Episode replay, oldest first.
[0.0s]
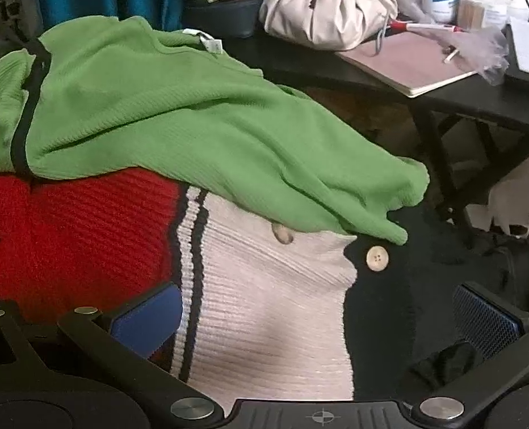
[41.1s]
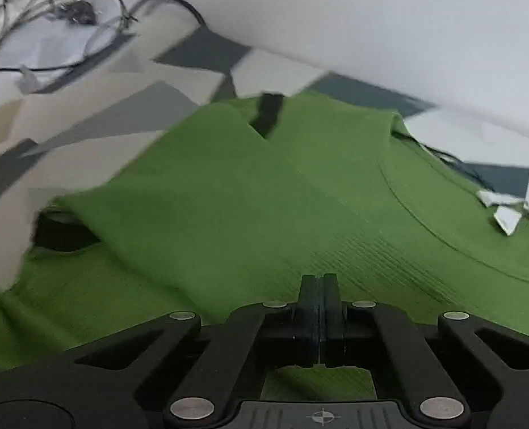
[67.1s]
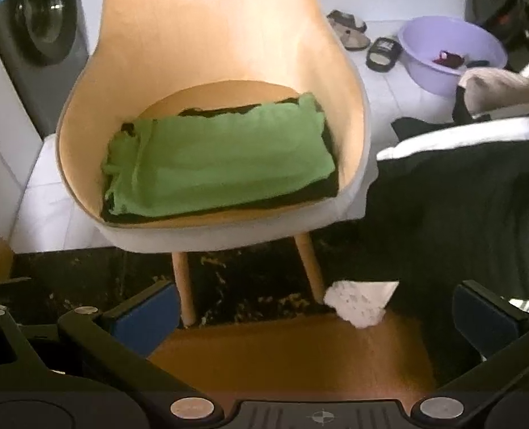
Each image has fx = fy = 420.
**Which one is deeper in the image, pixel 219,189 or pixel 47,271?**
pixel 47,271

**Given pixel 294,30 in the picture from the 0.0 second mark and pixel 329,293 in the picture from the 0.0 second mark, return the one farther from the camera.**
pixel 294,30 in the picture from the 0.0 second mark

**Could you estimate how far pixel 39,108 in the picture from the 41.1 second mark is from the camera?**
32.5 cm

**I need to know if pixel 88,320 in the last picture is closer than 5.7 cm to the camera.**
no

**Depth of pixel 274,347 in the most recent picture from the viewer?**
98.5 cm

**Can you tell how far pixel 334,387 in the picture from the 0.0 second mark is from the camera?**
30.1 cm

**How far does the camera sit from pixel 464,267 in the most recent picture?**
45.6 cm

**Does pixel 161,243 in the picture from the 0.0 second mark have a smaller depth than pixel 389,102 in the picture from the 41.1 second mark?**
yes

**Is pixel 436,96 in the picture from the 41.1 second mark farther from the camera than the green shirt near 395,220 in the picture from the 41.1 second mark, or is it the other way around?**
pixel 436,96 in the picture from the 41.1 second mark

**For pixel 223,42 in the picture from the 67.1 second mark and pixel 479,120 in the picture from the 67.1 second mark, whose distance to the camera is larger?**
pixel 223,42 in the picture from the 67.1 second mark

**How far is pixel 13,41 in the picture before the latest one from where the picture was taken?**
45.2 cm

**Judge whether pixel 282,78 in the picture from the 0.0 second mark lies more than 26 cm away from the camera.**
yes

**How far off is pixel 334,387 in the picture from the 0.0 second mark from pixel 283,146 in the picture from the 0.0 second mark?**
19.1 cm

